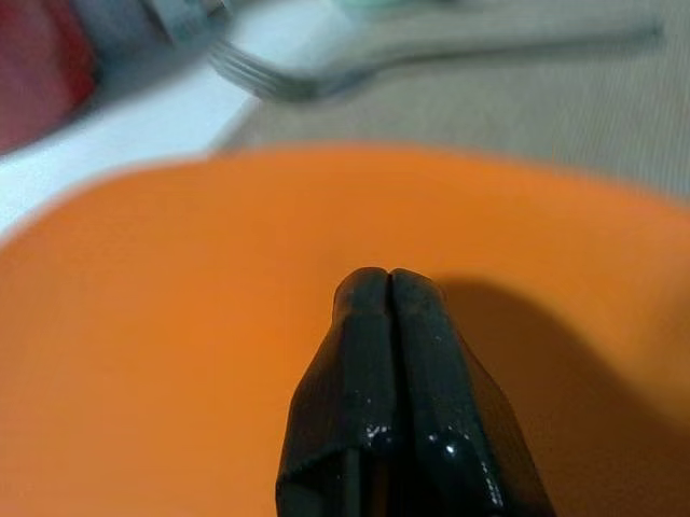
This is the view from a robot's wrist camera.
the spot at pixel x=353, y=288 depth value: 3 in
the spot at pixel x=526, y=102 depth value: 7 in
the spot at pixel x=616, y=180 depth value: 5 in
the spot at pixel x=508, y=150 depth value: 6 in
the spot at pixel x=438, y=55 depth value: 8 in
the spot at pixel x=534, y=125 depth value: 6 in
